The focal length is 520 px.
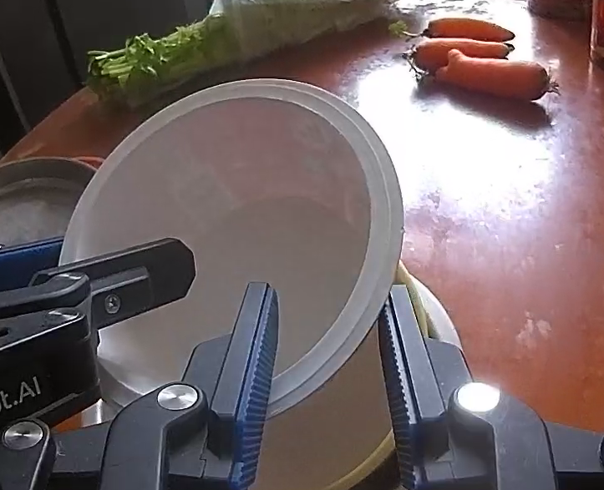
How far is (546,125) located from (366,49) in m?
0.23

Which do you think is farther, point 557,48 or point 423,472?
point 557,48

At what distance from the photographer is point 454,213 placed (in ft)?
0.99

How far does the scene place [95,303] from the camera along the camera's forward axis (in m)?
0.12

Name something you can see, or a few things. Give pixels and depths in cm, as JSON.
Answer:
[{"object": "cream bowl", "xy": [314, 470], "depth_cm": 16.1}]

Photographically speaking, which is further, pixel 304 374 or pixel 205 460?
pixel 304 374

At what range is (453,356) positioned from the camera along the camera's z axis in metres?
0.10

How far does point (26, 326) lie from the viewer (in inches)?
3.34

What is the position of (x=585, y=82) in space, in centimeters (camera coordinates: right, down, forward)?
(25.2, -13.8, 39.2)

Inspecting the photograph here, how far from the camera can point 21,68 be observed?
144.3cm

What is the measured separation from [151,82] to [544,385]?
42.9cm

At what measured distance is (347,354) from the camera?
0.12 metres

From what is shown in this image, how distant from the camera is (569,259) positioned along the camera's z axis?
0.26m

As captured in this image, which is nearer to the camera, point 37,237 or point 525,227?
point 525,227

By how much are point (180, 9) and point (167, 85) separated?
604 mm

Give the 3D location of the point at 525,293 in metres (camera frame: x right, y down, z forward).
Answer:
(0.114, 0.028, 0.247)

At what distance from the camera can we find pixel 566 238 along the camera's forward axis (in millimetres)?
267

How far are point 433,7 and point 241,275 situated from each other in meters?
0.55
